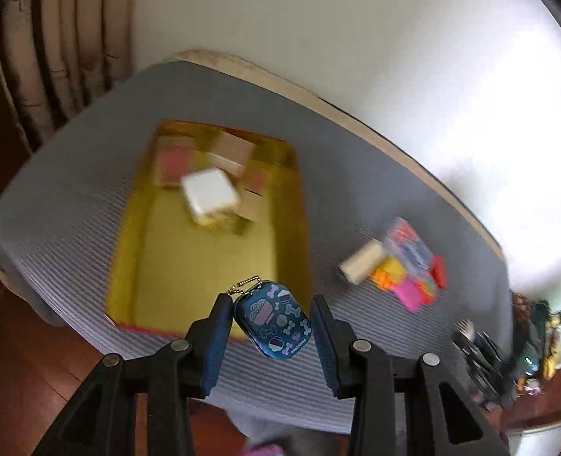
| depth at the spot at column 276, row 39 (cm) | 40.0 |
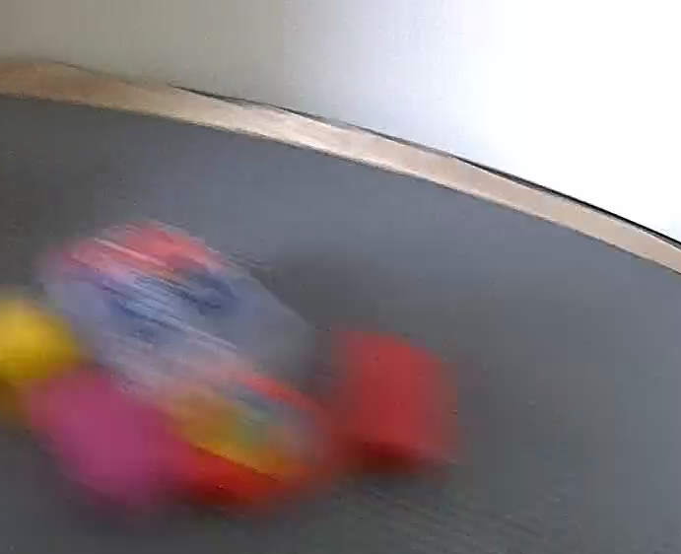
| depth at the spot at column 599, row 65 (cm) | 41.9 |
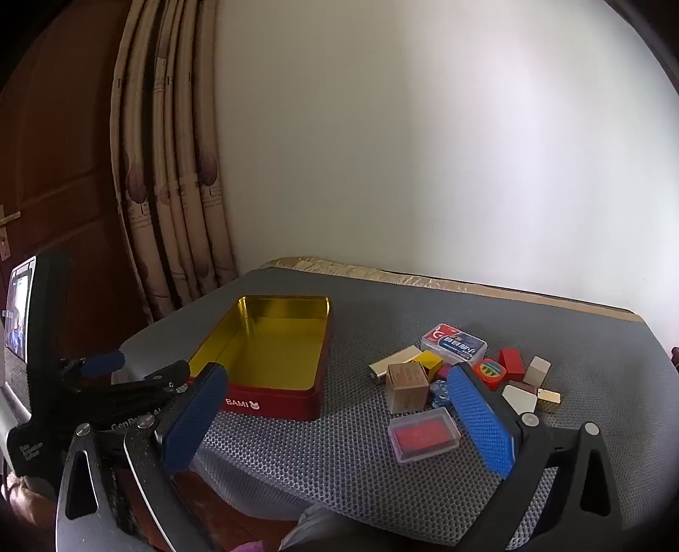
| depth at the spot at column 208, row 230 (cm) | 86.6 |
